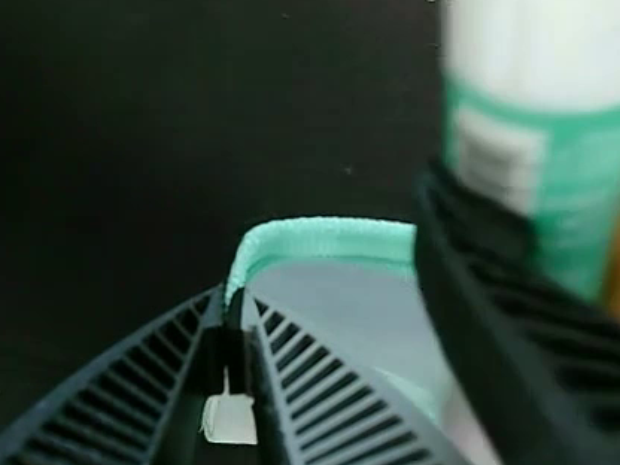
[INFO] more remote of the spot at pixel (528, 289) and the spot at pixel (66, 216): the spot at pixel (66, 216)
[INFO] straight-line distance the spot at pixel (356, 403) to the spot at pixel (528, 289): 28 mm
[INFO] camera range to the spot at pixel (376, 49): 333 mm
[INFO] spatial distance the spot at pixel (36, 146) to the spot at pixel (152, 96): 56 mm
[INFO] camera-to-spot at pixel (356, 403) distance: 94 mm
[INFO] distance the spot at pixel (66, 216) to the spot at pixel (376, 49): 167 mm
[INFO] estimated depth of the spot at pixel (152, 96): 306 mm
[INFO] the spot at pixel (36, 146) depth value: 292 mm
